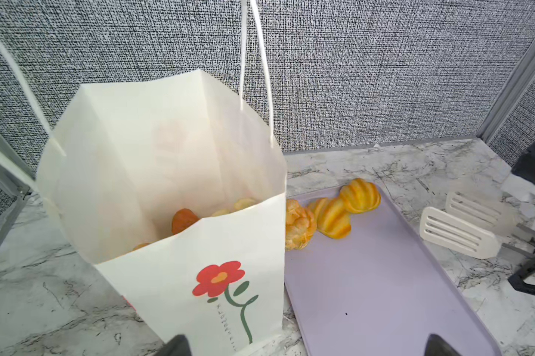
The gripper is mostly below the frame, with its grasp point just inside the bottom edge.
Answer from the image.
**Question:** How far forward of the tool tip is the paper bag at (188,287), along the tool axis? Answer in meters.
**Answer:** 0.064

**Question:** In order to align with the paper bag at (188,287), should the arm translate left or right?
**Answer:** left

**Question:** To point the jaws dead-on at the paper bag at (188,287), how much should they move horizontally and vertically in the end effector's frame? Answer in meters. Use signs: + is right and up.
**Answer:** [-0.076, -0.034]

